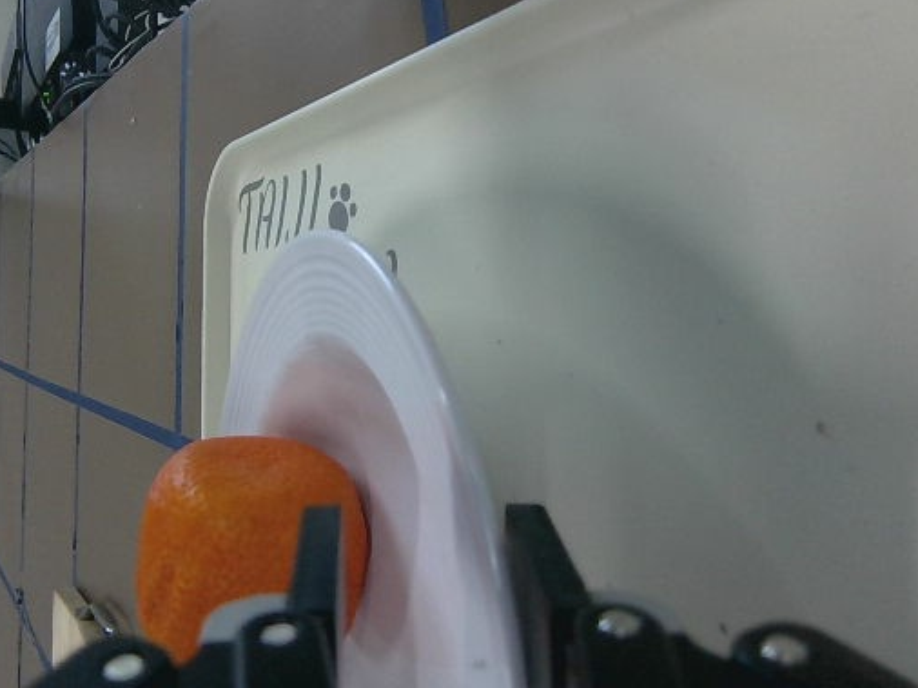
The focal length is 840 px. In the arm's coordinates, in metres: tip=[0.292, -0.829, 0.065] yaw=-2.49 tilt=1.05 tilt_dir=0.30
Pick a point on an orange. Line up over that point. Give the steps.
Orange: at (238, 543)
Spot straight below the gripper: (459, 551)
Error right in the image ≈ -0.062 m
Error up in the image ≈ -0.003 m
Image right, in the arm's axes = (cos(yaw), sin(yaw)) = (cos(-2.49), sin(-2.49)) = (-0.795, -0.606)
Image up, in the arm's axes = (-sin(yaw), cos(yaw)) = (0.606, -0.795)
Move = error right × image right + error up × image up = -0.062 × (-0.795, -0.606) + (-0.003) × (0.606, -0.795) = (0.047, 0.040) m
New position = tip + move = (0.292, -0.829) + (0.047, 0.040) = (0.339, -0.789) m
Length of the move = √(0.047² + 0.040²) = 0.062 m
Lined up to begin with (within 0.02 m)? 0.062 ≥ 0.02, so no
